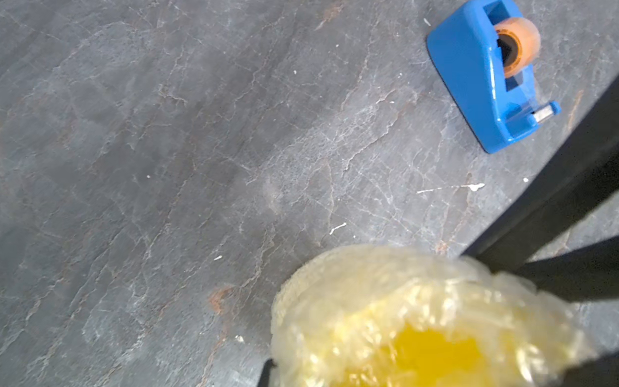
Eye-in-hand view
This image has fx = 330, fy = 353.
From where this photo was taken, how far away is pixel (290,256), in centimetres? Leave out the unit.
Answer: 24.4
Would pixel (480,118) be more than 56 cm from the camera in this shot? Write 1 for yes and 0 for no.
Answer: 0
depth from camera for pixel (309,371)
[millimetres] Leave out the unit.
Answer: 76
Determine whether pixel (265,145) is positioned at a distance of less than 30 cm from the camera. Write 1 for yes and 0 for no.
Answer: 1
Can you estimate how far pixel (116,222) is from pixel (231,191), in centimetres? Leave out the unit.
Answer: 7.8
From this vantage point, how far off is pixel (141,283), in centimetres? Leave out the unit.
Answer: 21.2
